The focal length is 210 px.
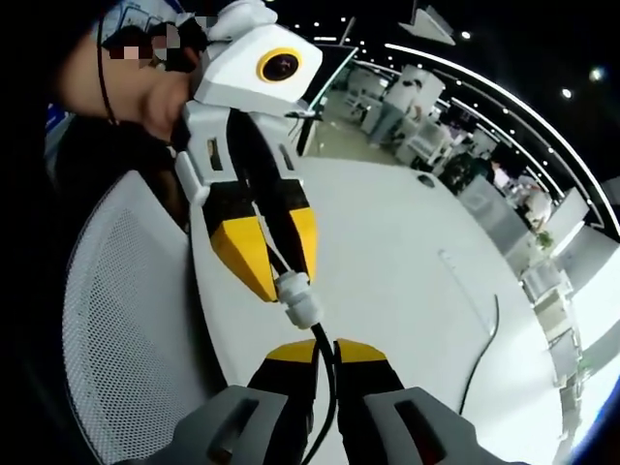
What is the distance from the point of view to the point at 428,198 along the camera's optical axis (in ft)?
2.520

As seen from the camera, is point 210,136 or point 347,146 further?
point 347,146

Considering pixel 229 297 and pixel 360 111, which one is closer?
pixel 229 297

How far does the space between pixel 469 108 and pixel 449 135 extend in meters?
2.846

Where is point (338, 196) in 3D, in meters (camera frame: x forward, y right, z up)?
(0.532, 0.052, 0.118)

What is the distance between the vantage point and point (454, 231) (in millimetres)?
668

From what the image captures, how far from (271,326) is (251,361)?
0.060 m

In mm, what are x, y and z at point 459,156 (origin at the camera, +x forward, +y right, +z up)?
(2084, 1866, 1122)

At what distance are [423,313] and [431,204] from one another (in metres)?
0.527

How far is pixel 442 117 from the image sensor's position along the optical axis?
8.335ft

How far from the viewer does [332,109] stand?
4.187m

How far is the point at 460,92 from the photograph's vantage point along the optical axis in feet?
10.620

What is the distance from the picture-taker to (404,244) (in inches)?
19.32

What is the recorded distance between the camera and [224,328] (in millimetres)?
241

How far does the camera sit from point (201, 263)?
0.290 metres

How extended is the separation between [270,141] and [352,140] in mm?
3560

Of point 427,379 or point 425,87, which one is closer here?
point 427,379

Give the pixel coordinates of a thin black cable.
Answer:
(322, 349)
